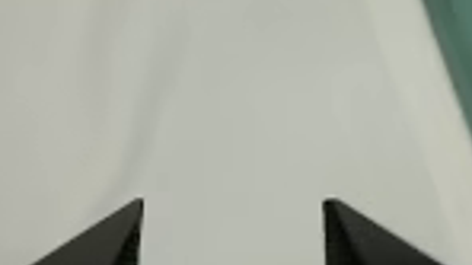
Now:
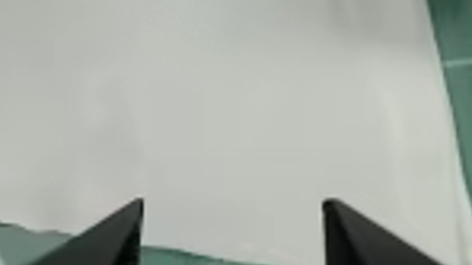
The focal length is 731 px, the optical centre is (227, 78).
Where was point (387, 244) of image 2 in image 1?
on the gripper
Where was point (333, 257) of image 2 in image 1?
on the gripper
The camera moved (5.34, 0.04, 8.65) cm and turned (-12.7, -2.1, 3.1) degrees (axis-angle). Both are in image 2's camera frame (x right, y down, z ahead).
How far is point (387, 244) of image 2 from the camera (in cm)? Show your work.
Same point in image 1: it moves with the camera, so can't triangulate
Depth: about 16.1 cm
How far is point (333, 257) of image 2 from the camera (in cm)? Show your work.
Same point in image 1: it moves with the camera, so can't triangulate
Depth: about 18.3 cm
